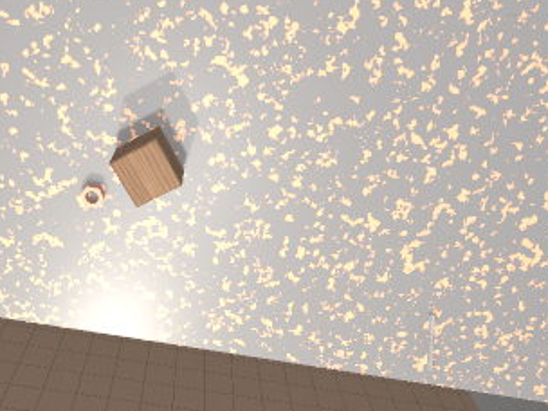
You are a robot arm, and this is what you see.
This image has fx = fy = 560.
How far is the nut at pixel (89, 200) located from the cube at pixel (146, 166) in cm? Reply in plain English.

approx 7.0 centimetres

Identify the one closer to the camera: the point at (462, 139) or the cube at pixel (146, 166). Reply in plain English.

The cube at pixel (146, 166) is closest.

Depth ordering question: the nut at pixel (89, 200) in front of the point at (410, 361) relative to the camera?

Yes

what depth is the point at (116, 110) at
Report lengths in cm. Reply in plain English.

Depth: 40.8 centimetres.

